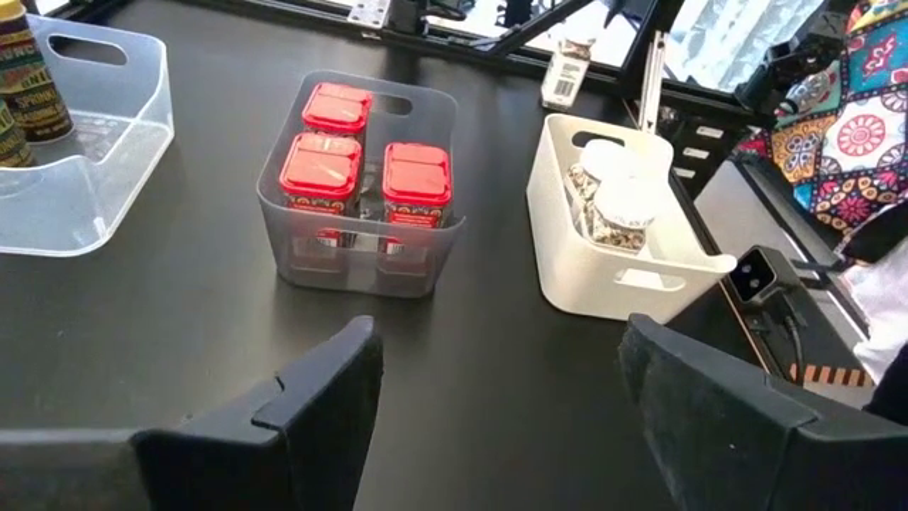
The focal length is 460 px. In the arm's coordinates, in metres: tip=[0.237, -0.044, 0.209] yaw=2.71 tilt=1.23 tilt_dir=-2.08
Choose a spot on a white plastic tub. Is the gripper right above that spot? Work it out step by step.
White plastic tub: pixel (602, 283)
Going straight down, the gripper lands: below the picture
Gap right in the picture ≈ 0.130 m
Gap up in the picture ≈ 0.187 m
Picture right, in the arm's axes = (cos(yaw), sin(yaw)) = (cos(2.71), sin(2.71)) = (-0.908, 0.418)
Picture up, in the arm's axes = (-sin(yaw), cos(yaw)) = (-0.418, -0.908)
Move = gap right × picture right + gap up × picture up = 0.130 × (-0.908, 0.418) + 0.187 × (-0.418, -0.908) = (-0.196, -0.115) m
Goal = tip + move = (0.237, -0.044) + (-0.196, -0.115) = (0.041, -0.159) m
Length of the move = √((-0.196)² + (-0.115)²) = 0.227 m
Lined up (within 0.02 m)? 0.227 ≥ 0.02, so no
